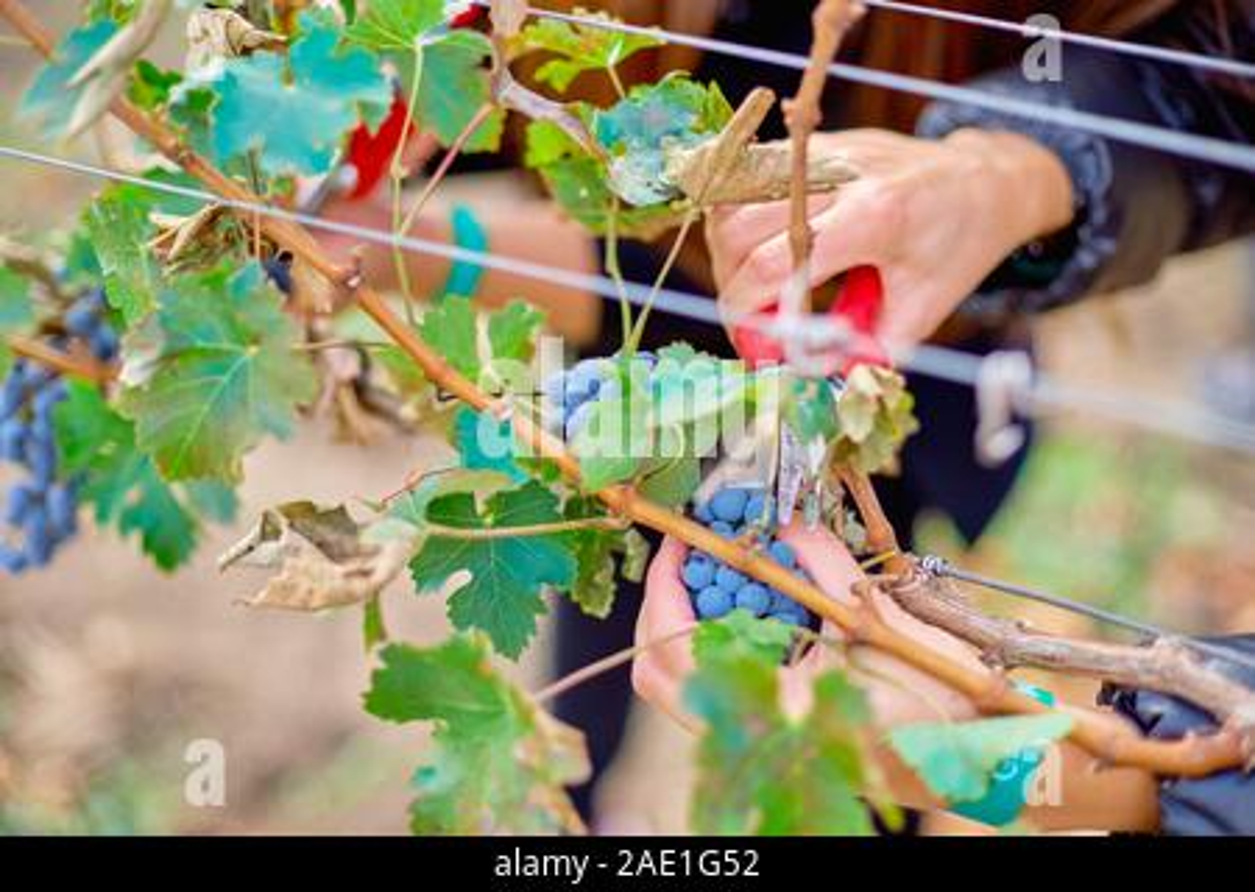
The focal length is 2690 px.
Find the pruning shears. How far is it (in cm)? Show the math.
Pixel: (773, 352)
Endpoints: (779, 519), (849, 271)
Size in the image = √((849 - 779)² + (519 - 271)²) = 258 px
Real size ≈ 13.0 cm
Distance = focal length · real size / size in the image = 2690 · 13.0 / 258 = 135.5 cm
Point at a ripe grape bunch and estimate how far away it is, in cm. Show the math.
Pixel: (729, 581)
Endpoints: (723, 489), (754, 614)
Size in the image = √((754 - 723)² + (614 - 489)²) = 129 px
Real size ≈ 6.2 cm
Distance = focal length · real size / size in the image = 2690 · 6.2 / 129 = 129.3 cm
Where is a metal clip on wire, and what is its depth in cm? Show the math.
Pixel: (1002, 405)
Endpoints: (991, 466), (1010, 352)
Size in the image = √((1010 - 991)² + (466 - 352)²) = 116 px
Real size ≈ 5.5 cm
Distance = focal length · real size / size in the image = 2690 · 5.5 / 116 = 127.5 cm
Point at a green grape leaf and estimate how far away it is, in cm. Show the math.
Pixel: (478, 742)
Endpoints: (389, 645), (561, 832)
Size in the image = √((561 - 389)² + (832 - 645)²) = 254 px
Real size ≈ 11.3 cm
Distance = focal length · real size / size in the image = 2690 · 11.3 / 254 = 119.7 cm
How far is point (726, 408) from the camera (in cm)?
120.2
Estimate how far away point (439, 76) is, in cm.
136.9
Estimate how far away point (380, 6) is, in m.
1.32
